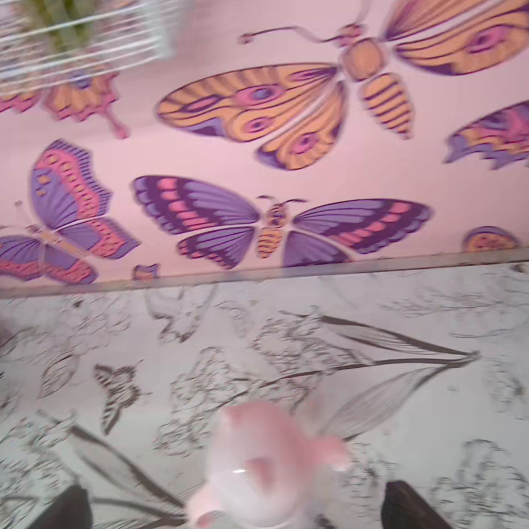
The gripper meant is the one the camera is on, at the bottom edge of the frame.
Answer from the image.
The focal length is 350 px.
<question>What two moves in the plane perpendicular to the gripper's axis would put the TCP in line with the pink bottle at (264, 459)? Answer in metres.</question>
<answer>right 0.014, down 0.071</answer>
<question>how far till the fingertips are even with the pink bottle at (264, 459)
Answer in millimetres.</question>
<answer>77</answer>
